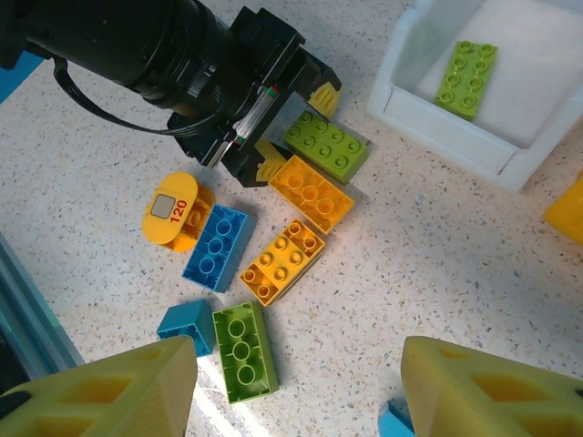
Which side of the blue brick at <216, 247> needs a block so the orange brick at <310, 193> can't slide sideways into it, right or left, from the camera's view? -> Right.
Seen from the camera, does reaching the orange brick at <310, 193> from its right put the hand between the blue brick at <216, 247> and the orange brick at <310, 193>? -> No.
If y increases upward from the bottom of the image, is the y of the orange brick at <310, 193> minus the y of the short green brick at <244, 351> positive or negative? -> Positive.
